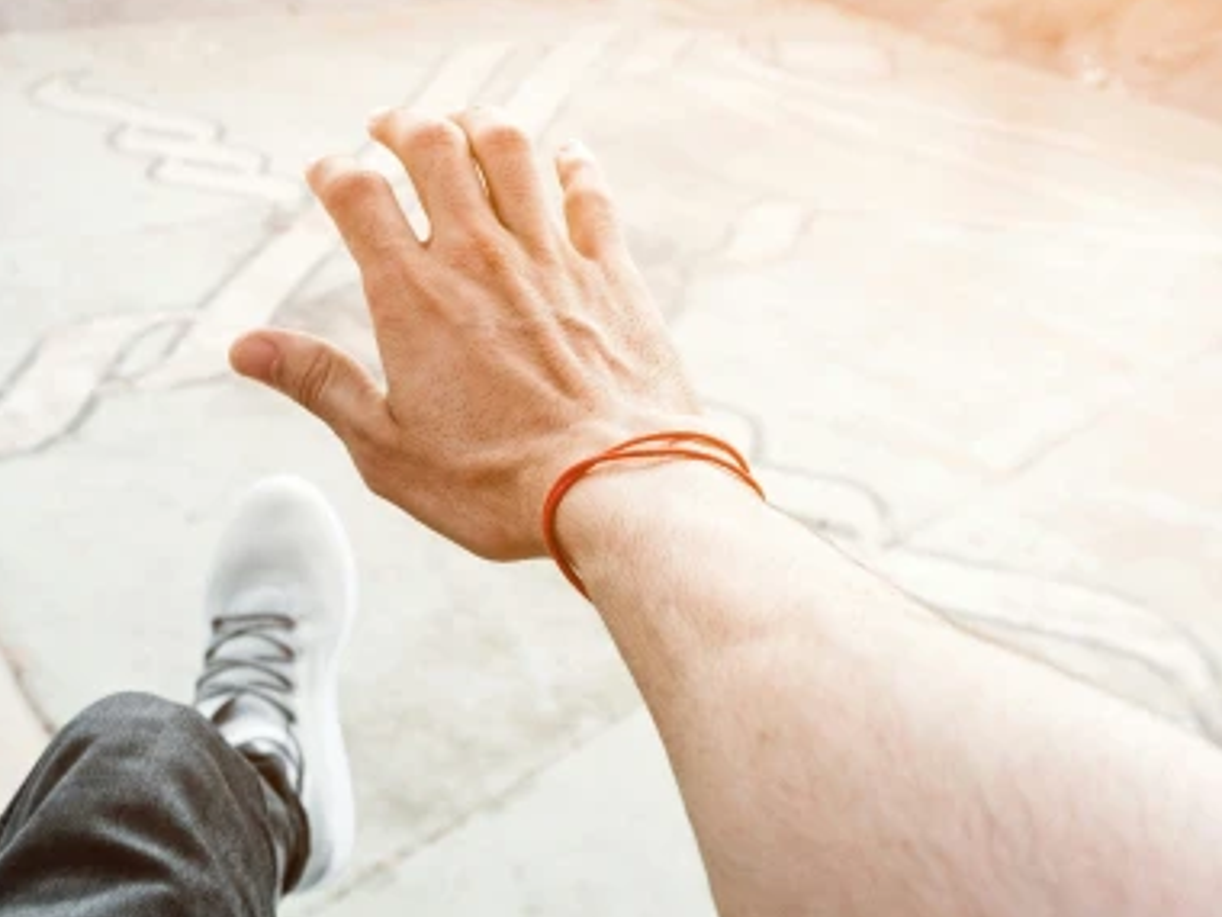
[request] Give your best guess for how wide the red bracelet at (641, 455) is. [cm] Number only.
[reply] 6.5
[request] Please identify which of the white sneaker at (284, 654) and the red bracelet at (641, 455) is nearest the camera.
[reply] red bracelet
